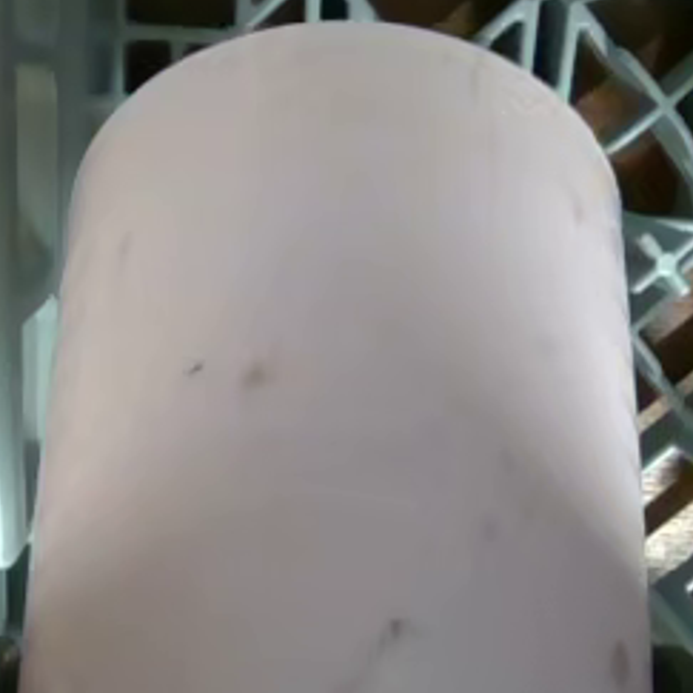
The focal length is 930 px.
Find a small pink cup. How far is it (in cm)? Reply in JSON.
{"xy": [335, 412], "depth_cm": 7.6}
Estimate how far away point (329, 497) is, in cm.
7.3
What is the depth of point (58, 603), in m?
0.081
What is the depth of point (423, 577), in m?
0.072
